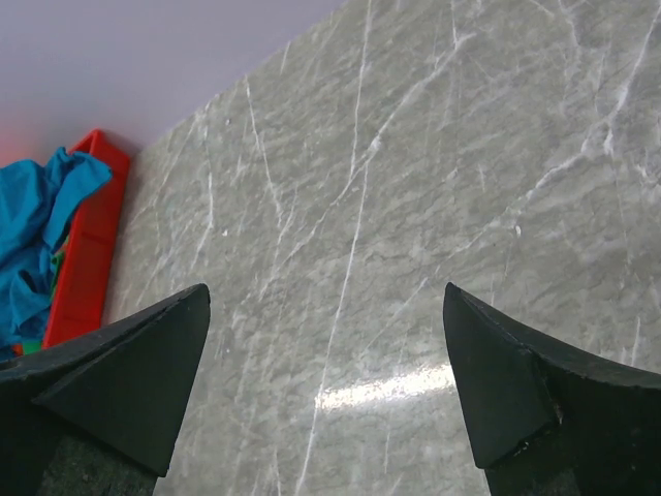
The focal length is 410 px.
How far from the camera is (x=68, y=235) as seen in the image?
66.3 centimetres

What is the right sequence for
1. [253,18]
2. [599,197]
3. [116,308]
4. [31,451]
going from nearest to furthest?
[31,451], [599,197], [253,18], [116,308]

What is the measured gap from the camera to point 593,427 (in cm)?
6.0

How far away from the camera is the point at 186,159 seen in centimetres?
66.9

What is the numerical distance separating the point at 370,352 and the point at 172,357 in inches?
10.19

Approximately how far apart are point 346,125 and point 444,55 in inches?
5.10

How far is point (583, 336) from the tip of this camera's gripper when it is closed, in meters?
0.213

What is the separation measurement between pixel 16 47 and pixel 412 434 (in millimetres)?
748

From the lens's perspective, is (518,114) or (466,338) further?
(518,114)

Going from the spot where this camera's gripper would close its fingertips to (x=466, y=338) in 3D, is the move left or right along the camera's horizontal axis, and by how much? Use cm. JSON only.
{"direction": "right", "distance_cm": 4.3}

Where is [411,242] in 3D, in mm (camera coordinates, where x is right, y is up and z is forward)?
(66, 4, 373)

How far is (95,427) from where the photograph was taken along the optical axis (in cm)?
8.1

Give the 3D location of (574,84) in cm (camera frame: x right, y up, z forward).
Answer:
(19.7, 13.6, 33.6)

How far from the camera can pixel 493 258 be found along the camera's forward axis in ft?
1.063

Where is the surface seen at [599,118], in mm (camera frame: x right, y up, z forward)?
(204, 100, 314)

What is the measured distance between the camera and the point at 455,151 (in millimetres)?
379

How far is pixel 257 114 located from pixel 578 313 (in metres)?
0.490

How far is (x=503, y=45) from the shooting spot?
0.390 metres

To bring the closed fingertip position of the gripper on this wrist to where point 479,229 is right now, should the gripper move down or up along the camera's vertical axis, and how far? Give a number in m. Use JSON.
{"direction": "up", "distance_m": 0.032}

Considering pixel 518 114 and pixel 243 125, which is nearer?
pixel 518 114

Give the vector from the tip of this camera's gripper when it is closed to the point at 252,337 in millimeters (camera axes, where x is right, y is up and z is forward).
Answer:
(-90, -82, 296)

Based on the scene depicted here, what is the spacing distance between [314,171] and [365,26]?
210mm

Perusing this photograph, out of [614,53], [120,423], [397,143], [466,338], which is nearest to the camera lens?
[120,423]

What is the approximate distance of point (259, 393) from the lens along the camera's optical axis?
16.24 inches

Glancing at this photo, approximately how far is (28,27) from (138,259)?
36.1 centimetres

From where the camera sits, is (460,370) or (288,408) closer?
(460,370)

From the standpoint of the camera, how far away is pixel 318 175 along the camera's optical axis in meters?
0.475
